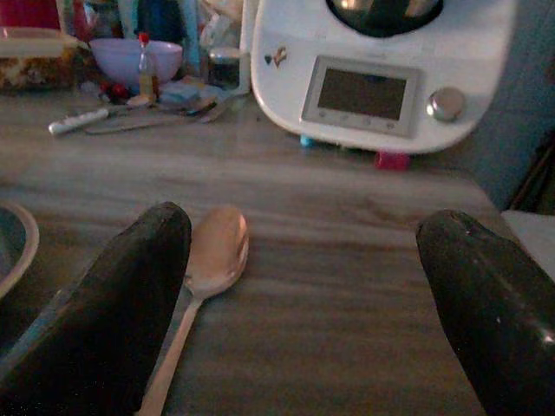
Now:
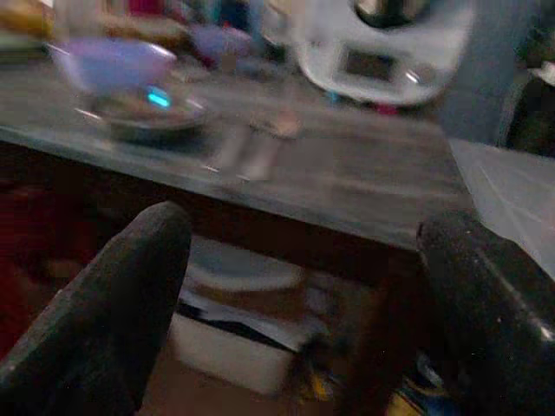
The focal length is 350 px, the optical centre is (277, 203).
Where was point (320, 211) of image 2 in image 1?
out of view
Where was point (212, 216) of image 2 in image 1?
out of view
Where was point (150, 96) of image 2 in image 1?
out of view
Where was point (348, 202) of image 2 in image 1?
out of view
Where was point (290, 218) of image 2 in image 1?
out of view
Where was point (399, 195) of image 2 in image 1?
out of view
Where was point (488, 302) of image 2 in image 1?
on the gripper
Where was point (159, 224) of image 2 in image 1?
on the gripper
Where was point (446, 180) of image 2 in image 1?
out of view
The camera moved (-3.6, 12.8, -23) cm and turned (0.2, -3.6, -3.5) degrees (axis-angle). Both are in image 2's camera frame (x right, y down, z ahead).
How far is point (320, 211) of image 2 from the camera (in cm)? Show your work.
Same point in image 1: out of view, so can't triangulate
Depth by eye ≈ 31.6 cm
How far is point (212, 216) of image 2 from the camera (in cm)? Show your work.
Same point in image 1: out of view, so can't triangulate
Depth by eye ≈ 34.2 cm
